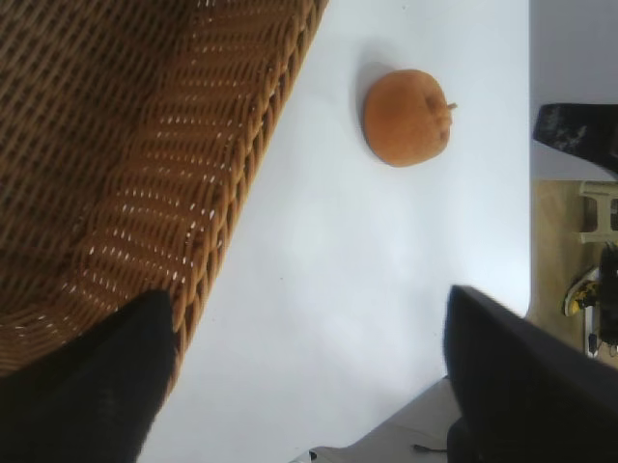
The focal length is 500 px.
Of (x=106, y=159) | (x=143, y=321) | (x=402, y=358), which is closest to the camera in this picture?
(x=143, y=321)

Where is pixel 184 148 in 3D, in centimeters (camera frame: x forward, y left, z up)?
(25.3, 6.6, 3.6)

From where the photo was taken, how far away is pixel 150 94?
277 millimetres

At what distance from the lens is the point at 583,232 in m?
2.323

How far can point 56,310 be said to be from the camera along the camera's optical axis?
241 millimetres

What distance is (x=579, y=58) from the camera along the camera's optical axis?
0.680 meters

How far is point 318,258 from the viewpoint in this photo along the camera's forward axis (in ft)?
1.324

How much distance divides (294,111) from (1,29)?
7.64 inches

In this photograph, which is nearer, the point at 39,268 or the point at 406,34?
the point at 39,268

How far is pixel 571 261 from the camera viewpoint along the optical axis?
2.301m

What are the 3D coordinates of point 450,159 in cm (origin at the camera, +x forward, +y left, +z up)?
(52.8, -14.3, 6.2)

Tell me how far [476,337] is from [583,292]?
2.648m

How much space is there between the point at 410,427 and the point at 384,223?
0.207 metres

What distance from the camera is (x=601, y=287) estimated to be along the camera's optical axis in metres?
2.391

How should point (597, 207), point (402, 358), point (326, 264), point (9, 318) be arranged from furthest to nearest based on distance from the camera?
point (597, 207) → point (402, 358) → point (326, 264) → point (9, 318)

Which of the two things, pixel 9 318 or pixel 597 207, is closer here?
pixel 9 318

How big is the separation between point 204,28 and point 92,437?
252 millimetres

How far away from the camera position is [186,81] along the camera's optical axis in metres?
0.273

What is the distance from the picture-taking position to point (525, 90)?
0.631m

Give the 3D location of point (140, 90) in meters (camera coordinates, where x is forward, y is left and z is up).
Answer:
(0.273, 0.095, 0.070)

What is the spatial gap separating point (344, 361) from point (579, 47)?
1.764 feet

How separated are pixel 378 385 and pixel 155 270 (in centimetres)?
30.8

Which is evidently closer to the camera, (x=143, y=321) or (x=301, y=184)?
(x=143, y=321)
